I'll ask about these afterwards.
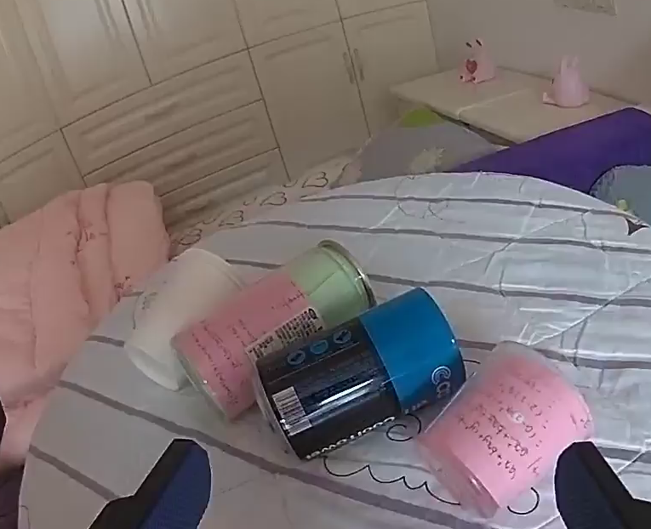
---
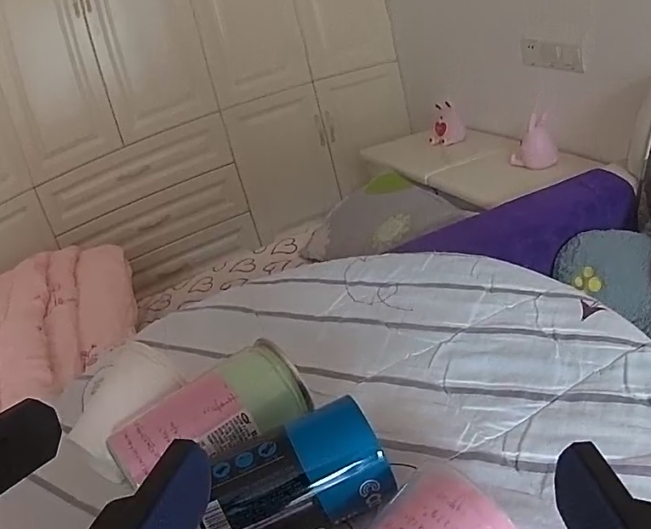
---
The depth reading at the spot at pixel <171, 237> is 209.0 cm.
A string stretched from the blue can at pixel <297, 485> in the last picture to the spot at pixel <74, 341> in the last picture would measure 98.9 cm.
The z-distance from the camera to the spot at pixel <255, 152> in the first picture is 213.8 cm.
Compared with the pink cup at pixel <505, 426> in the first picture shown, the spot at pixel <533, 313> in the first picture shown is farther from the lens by 12.9 cm.
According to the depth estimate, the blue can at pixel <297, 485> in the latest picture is 25.4 cm from the camera.
